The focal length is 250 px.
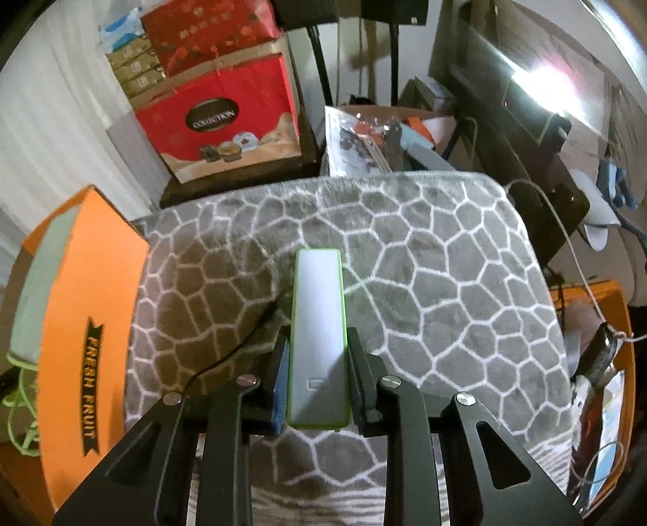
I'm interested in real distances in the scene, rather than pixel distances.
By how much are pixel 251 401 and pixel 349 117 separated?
599 millimetres

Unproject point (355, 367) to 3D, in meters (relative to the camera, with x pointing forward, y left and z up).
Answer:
(0.087, -0.014, -0.036)

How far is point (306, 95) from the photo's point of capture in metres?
0.753

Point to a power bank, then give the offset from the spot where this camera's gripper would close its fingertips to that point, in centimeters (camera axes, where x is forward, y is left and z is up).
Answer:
(316, 324), offset (-1.8, 0.1, 1.2)

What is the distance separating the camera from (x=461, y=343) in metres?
0.135

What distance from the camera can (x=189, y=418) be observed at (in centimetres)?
6.1

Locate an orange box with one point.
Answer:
[86,324]

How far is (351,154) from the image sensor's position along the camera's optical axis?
1.527 feet

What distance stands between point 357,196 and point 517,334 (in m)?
0.167

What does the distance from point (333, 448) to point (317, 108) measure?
3.260 feet

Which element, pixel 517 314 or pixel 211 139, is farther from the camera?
pixel 211 139

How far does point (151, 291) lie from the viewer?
0.185 meters

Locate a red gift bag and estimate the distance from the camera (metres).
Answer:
[220,121], 0.419 metres

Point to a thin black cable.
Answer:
[238, 348]

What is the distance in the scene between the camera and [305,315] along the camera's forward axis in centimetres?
11.4

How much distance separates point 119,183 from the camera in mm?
377

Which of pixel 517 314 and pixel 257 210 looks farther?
pixel 257 210

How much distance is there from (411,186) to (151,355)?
0.260 meters

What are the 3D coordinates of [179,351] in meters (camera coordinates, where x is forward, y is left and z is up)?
(0.156, 0.101, -0.060)

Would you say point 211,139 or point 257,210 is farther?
point 211,139

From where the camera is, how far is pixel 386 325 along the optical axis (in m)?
0.149

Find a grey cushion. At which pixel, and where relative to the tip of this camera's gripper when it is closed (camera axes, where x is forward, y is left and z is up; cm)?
[424,283], offset (3.0, -7.2, 2.7)
